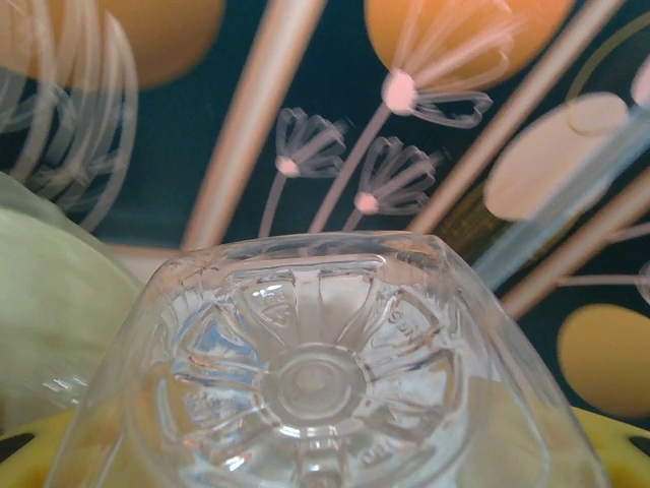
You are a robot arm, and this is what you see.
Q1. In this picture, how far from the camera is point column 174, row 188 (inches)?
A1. 18.4 inches.

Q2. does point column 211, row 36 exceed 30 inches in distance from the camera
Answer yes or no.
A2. No.

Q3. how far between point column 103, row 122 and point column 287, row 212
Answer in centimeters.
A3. 24.8 centimeters.

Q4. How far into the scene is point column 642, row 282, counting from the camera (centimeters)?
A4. 64.1 centimeters.

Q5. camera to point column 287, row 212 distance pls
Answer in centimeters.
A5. 55.6 centimeters.

